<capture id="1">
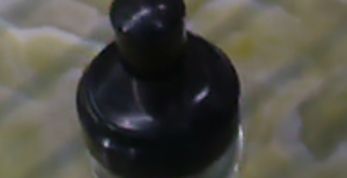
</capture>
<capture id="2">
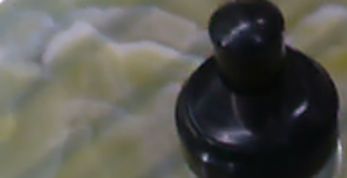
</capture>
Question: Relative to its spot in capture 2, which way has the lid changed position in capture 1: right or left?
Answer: Left

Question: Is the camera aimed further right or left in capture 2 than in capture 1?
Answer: Left

